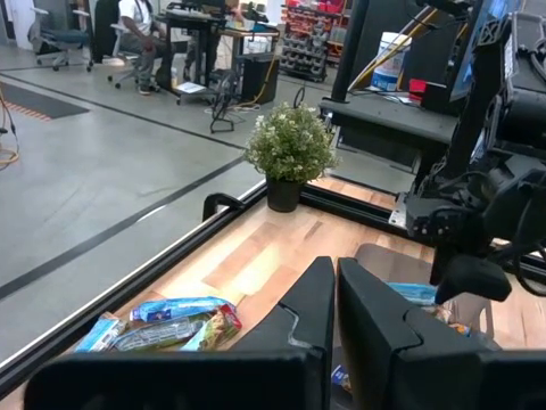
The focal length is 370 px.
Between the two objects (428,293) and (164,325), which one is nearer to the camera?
(164,325)

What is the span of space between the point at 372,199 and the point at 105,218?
1.747 m

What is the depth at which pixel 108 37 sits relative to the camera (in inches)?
161.22

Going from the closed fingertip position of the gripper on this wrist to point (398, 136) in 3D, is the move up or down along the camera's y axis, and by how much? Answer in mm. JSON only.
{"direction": "up", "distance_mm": 230}

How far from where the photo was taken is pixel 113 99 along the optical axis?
3.809 metres

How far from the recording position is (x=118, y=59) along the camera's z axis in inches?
170.17

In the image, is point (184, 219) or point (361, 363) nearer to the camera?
point (361, 363)

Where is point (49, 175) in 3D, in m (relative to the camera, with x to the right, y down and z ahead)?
(-1.422, -0.184, 2.455)

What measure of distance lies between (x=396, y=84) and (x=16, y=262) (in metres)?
1.862

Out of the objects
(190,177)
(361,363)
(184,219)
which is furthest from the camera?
(190,177)

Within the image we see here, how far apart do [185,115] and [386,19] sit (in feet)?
8.424

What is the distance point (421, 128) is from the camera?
1.073 m

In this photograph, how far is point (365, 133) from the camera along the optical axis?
115.0 centimetres

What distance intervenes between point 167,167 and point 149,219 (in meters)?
0.639

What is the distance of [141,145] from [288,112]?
100.91 inches

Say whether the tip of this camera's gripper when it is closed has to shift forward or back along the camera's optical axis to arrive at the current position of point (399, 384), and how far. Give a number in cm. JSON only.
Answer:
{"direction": "back", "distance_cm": 5.3}

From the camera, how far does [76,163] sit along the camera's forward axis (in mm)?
2634

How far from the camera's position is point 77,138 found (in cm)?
297.9

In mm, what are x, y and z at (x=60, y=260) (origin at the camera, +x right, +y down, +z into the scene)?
(-995, 261, 1802)

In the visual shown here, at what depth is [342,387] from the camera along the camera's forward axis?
0.404 m

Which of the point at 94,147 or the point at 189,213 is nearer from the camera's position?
the point at 189,213

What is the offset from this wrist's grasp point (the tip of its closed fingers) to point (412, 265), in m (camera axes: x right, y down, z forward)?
(0.218, 0.083, 0.500)

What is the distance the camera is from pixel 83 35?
431.0 centimetres

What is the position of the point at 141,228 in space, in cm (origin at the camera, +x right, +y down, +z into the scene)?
(-71.0, 12.8, 206.0)

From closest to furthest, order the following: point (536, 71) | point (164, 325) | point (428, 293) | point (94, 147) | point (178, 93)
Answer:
point (536, 71) < point (164, 325) < point (428, 293) < point (94, 147) < point (178, 93)

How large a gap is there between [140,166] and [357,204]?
87.28 inches

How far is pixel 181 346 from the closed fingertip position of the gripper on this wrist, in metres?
0.385
